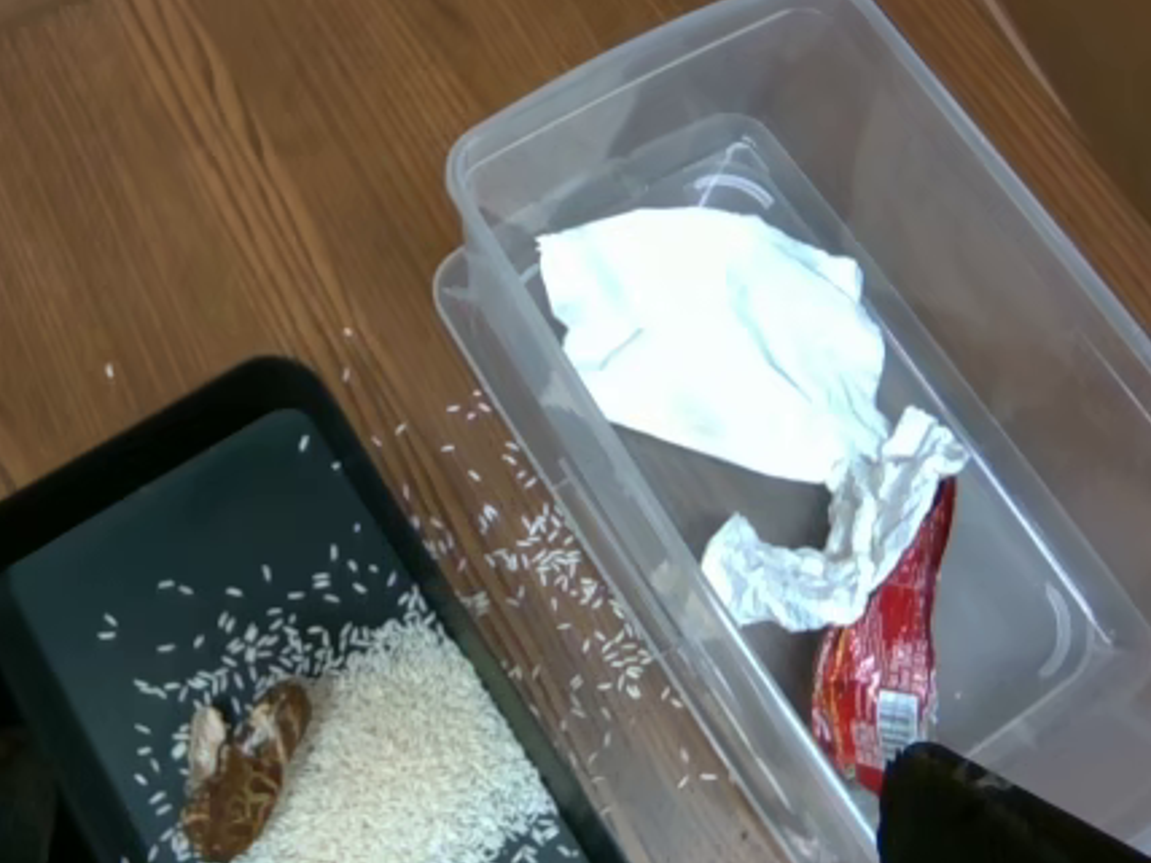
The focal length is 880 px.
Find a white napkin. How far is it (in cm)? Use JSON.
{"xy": [722, 342], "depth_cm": 39.1}
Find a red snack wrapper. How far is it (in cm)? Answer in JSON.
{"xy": [872, 713], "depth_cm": 35.8}
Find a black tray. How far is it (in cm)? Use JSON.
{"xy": [194, 504], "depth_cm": 38.4}
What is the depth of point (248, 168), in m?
0.43
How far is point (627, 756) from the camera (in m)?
0.37
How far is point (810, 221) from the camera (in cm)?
42.9
